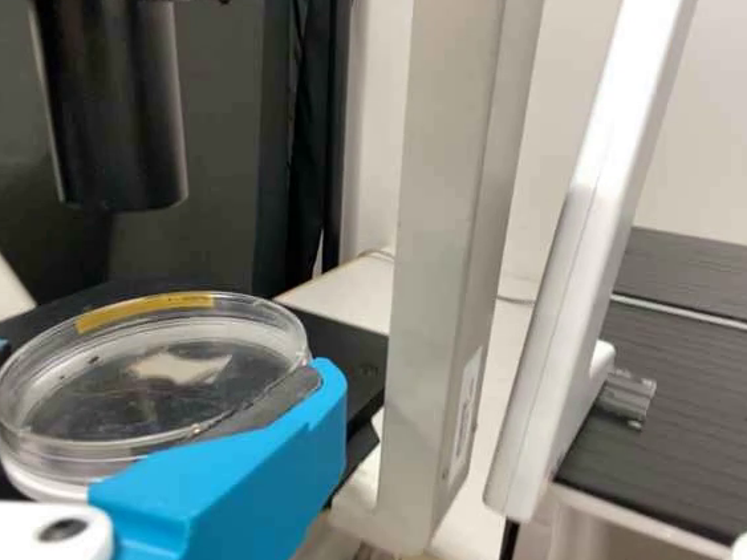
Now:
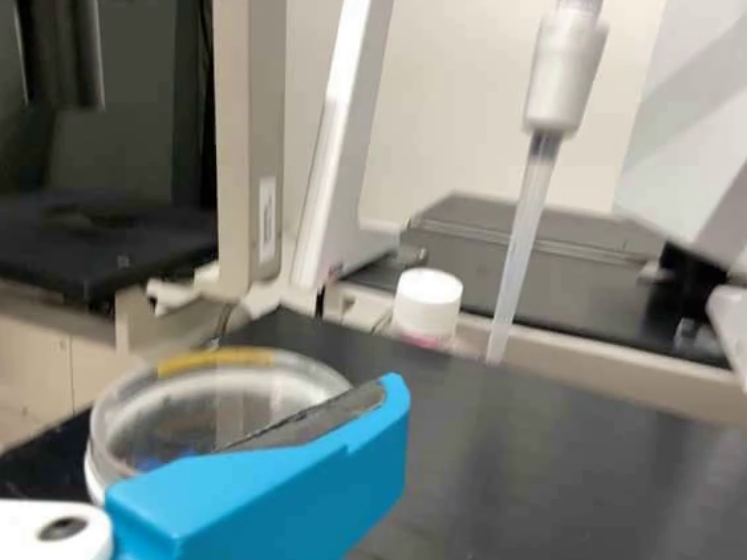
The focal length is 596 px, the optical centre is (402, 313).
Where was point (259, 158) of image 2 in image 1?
[468, 333]
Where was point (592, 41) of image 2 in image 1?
out of view
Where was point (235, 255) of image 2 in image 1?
[412, 490]
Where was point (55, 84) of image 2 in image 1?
[107, 181]
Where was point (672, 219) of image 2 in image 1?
out of view
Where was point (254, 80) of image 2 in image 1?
[479, 205]
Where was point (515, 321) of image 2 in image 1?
out of view
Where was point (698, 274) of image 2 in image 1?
out of view
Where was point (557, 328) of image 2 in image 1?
out of view
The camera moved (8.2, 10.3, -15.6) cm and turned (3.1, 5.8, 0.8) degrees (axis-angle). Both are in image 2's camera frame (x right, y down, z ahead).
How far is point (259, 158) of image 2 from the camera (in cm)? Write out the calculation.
Same point in image 1: (468, 333)
Lens distortion: small
Corrected for the turn = (468, 333) rotated by (-3.1, -5.8, -0.8) degrees = (408, 365)
Parallax in y = 365 − 158 = 207 px
Pixels from centre = 365 − 313 = 52 px
Depth = (focal length × move down − pixels from centre × move ahead) ÷ parallax = (596 × 10.3 − 52 × (-15.6)) ÷ 207 = (6138.8 − (-811.2)) ÷ 207 = 6950 ÷ 207 = 33.6 cm
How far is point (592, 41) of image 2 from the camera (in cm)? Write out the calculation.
Same point in image 1: out of view, so can't triangulate
Depth by eye ≈ 29.1 cm
